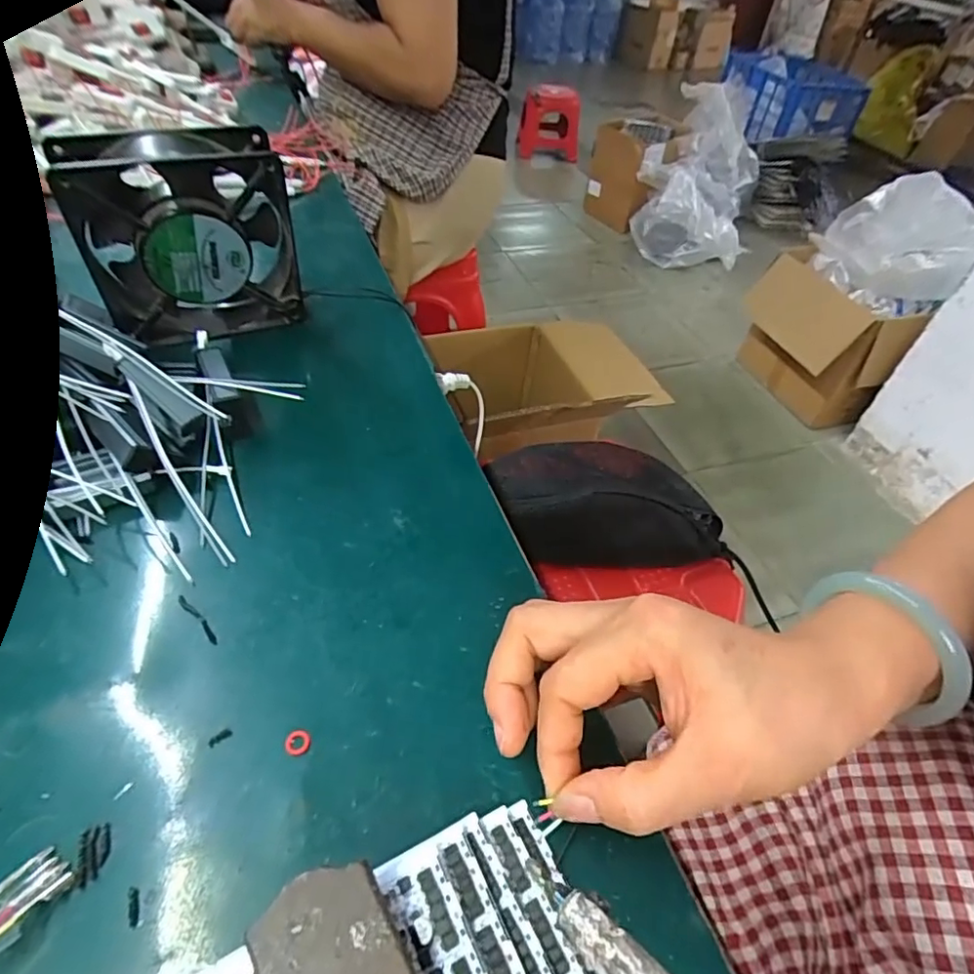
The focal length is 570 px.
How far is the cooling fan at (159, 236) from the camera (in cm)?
35.6
